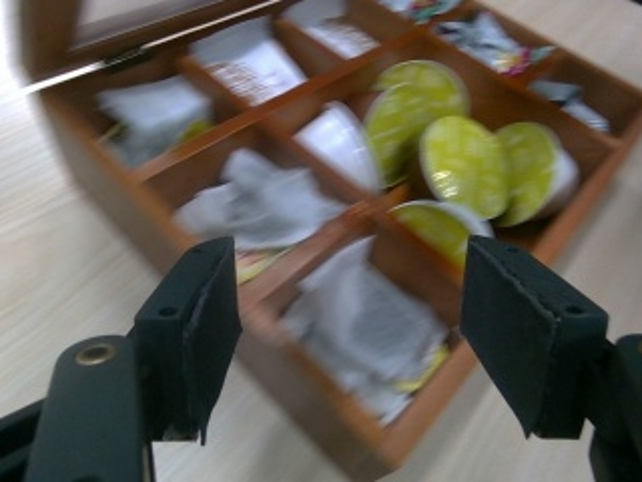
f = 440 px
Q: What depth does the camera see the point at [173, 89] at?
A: approximately 200 millimetres
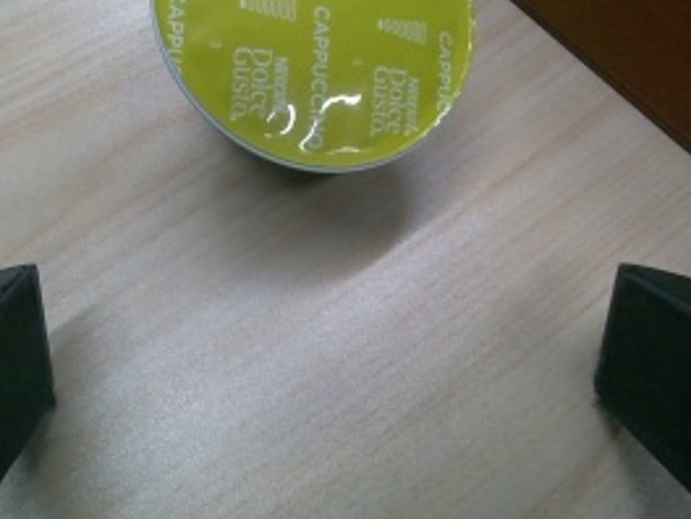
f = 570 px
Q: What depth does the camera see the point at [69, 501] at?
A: approximately 87 millimetres
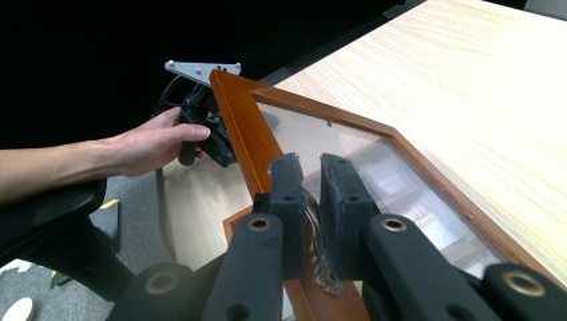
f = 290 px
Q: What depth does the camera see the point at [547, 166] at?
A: approximately 283 millimetres
